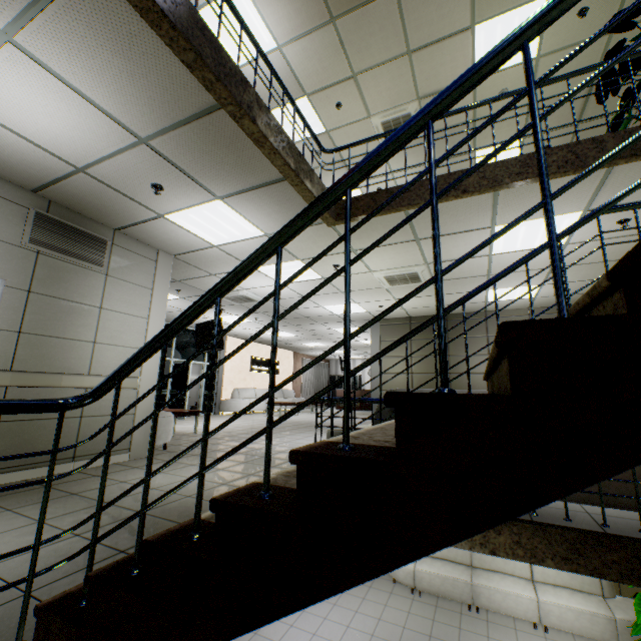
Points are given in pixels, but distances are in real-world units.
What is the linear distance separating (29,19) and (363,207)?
314 cm

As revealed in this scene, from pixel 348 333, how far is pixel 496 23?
677 cm

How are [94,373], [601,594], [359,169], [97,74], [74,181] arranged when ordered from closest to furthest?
[359,169] < [97,74] < [74,181] < [94,373] < [601,594]

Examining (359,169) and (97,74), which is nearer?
(359,169)

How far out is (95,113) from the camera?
2.71 meters

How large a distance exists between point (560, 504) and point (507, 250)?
11.6 feet

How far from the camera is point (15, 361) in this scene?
3.61 m

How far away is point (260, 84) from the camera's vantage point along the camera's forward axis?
6.19m

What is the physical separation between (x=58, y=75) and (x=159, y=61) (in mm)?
835

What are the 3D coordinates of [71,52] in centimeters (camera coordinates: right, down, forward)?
(-172, -185, 221)

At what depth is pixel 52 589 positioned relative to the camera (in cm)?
168

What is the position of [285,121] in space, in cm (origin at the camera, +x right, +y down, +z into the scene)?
(-76, -436, 702)

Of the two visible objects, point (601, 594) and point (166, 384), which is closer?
point (601, 594)

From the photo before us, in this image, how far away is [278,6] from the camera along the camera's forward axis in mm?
4918

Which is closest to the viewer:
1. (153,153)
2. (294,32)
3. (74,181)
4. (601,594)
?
(153,153)

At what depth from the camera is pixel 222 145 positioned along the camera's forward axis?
303cm

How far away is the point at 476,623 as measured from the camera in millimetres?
6547

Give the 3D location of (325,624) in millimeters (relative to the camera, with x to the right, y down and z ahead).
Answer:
(90, 6080, 6410)

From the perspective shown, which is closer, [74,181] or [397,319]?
[74,181]

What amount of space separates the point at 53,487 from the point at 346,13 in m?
7.45

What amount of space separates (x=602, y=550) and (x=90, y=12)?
517 centimetres

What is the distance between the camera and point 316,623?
643 centimetres

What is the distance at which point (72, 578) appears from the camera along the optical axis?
1.78m
